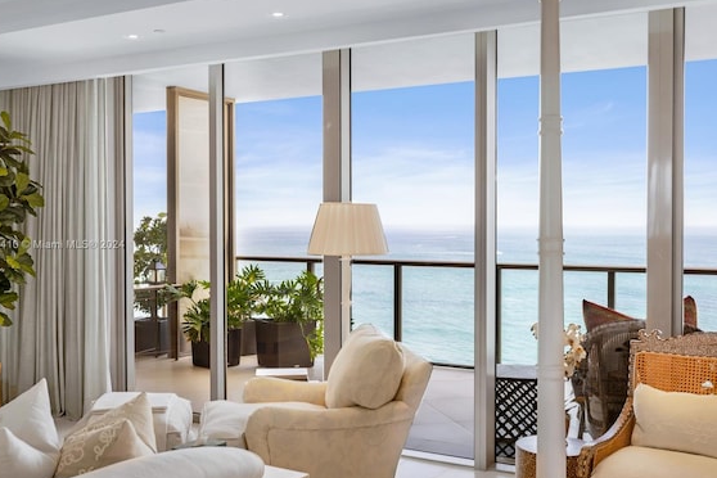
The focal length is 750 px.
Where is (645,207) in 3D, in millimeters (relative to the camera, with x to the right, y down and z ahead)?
(1473, -161, 3842)

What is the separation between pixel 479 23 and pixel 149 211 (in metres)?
2.76

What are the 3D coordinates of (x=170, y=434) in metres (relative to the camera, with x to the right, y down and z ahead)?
(-0.86, 0.90, 3.46)

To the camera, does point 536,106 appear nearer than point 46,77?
Yes

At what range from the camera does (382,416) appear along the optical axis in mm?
3262

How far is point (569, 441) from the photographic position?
342 centimetres

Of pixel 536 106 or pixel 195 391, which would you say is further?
pixel 195 391

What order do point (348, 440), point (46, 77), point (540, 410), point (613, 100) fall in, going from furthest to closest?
point (46, 77) > point (613, 100) > point (348, 440) > point (540, 410)

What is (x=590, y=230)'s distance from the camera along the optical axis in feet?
13.3

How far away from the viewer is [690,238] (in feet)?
12.2

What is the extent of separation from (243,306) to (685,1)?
126 inches

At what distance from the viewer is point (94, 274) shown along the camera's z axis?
18.0ft

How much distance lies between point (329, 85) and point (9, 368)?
11.2 ft

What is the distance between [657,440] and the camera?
10.4 feet

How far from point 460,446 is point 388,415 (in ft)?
4.30

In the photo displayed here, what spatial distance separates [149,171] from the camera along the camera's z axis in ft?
18.0

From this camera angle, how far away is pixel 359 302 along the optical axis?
4.71m

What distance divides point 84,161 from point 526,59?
3.26 m

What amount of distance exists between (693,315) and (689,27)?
1.42 m

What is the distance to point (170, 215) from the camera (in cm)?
536

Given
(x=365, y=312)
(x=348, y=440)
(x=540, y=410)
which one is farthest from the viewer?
(x=365, y=312)

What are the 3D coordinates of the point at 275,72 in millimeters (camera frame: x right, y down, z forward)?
(-541, -1086, 4941)
